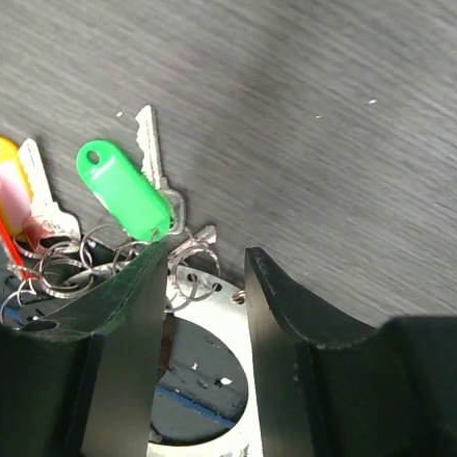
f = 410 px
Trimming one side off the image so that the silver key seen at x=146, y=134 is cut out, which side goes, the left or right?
Left.
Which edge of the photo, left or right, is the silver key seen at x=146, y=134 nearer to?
Left.
